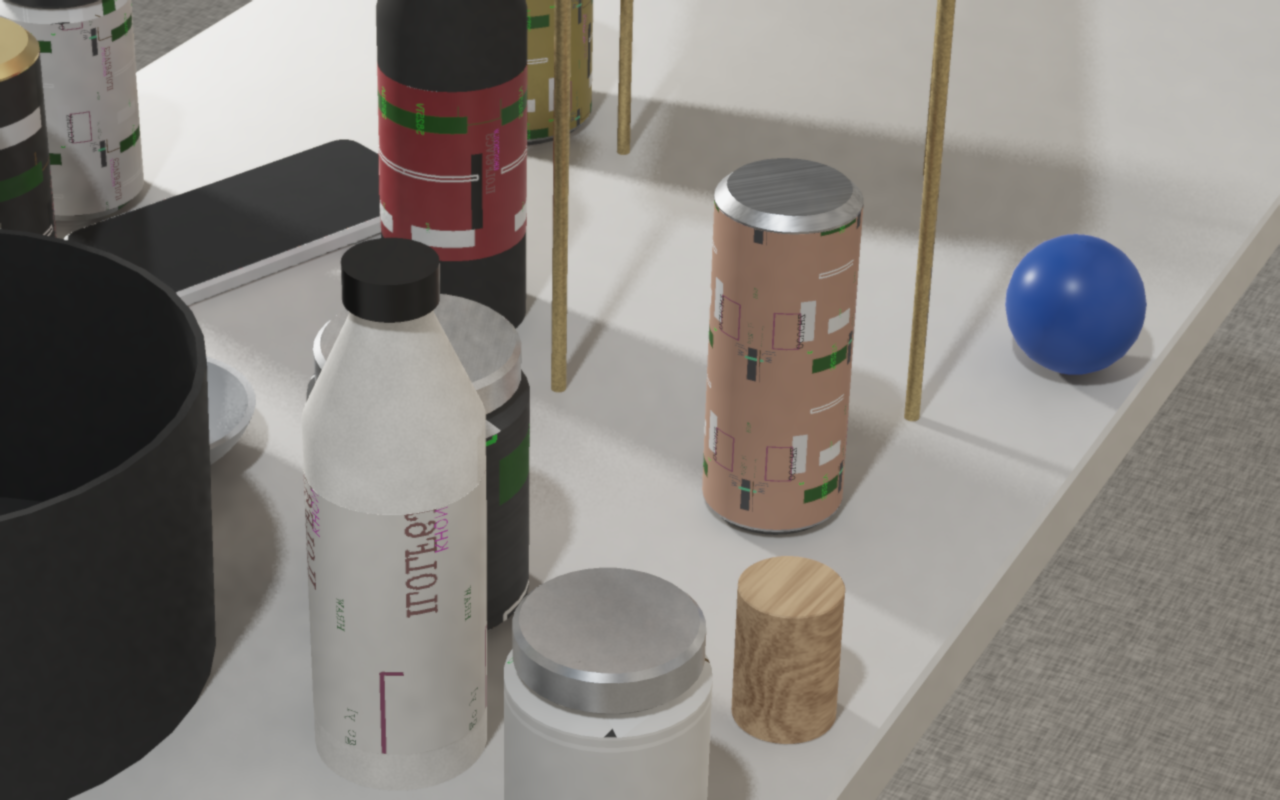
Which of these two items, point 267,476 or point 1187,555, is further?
point 1187,555

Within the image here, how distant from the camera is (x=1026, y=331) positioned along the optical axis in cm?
117.2

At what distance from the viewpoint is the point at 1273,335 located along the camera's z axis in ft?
9.241

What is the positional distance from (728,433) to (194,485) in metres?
0.212

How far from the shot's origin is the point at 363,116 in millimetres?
1382

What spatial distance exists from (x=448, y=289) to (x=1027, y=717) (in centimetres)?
120.7

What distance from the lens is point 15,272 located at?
104.2cm

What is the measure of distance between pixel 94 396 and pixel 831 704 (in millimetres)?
290

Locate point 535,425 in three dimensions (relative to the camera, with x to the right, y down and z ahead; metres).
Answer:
(-0.041, 0.010, 1.151)

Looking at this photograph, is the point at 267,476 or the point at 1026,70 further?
the point at 1026,70

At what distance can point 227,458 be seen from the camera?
112.5 cm

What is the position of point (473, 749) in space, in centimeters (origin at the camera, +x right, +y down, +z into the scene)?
(-5.5, 11.5, 96.6)

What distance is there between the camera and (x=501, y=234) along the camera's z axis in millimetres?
1183

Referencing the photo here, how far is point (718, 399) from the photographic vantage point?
3.505 feet

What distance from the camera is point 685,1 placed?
1505 millimetres

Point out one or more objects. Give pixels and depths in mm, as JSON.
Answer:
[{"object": "jar", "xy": [607, 691], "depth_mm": 853}, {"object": "bottle", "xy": [396, 532], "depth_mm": 904}]

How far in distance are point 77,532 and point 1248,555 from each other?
5.710 ft

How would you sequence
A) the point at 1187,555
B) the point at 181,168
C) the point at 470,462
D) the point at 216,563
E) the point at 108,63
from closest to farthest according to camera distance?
the point at 470,462 → the point at 216,563 → the point at 108,63 → the point at 181,168 → the point at 1187,555
